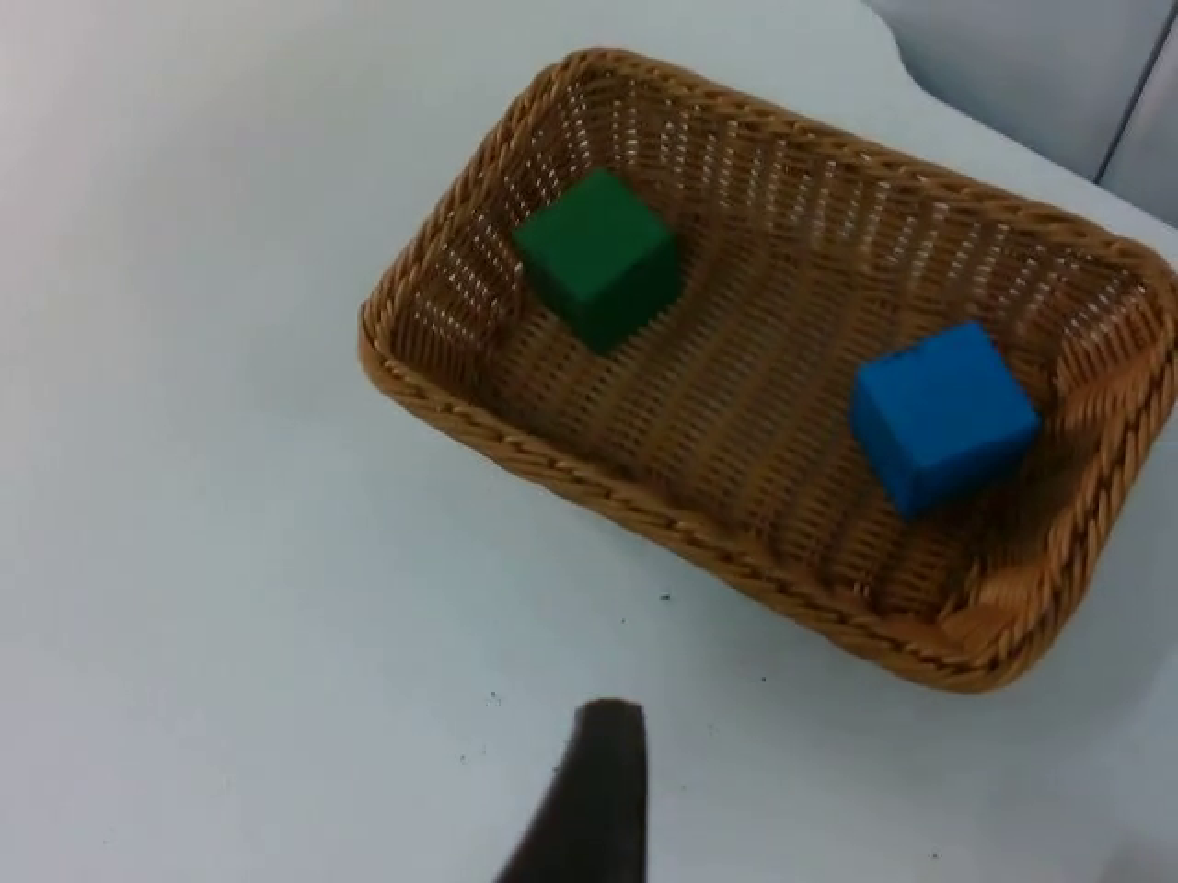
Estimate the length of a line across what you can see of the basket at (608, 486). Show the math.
Physical size ~ 29.5 cm
Edges: (464, 169), (1126, 499)
Apparent size = sqrt((1126 - 464)**2 + (499 - 169)**2) = 740 px
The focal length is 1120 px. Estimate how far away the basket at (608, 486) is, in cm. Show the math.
Depth = focal length * physical size / apparent size = 1120 * 29.5 / 740 = 44.6 cm
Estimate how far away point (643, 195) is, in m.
0.53
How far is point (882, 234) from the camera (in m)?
0.48
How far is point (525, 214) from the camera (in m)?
0.52
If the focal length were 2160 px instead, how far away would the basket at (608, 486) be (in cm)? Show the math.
Depth = focal length * physical size / apparent size = 2160 * 29.5 / 740 = 86.1 cm
